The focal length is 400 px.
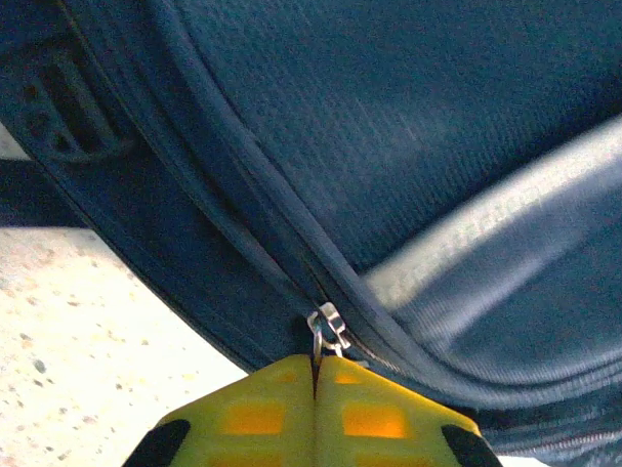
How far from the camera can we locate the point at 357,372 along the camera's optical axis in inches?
3.18

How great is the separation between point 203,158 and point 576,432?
14.1cm

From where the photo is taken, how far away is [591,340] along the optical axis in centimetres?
10.8

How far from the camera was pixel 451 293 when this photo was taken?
94 mm

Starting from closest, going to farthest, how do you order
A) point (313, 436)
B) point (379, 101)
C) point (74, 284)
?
1. point (313, 436)
2. point (379, 101)
3. point (74, 284)

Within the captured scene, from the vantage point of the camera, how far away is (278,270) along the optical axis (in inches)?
3.78

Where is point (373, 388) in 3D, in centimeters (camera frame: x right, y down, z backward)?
(1.2, 2.9, -7.4)

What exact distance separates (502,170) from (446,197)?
1.5 centimetres

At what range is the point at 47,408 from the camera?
0.151 metres

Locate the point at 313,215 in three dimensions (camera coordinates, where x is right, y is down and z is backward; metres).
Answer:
(0.000, -0.004, -0.087)

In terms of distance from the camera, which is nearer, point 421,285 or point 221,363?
point 421,285

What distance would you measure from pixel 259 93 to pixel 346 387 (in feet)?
0.203

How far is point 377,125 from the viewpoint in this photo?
0.088 meters

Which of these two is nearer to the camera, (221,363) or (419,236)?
(419,236)

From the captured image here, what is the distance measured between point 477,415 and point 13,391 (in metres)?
0.163

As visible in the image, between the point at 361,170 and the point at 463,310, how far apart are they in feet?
0.139

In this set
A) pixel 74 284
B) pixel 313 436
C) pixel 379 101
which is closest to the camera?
pixel 313 436

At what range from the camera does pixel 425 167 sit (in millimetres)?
91

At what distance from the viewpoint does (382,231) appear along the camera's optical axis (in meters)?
0.091

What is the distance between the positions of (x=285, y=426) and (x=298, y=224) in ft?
0.130

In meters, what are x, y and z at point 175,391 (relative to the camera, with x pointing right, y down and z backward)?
(-0.055, 0.064, -0.161)

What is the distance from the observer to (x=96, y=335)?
15.2cm

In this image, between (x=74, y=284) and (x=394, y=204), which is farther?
(x=74, y=284)
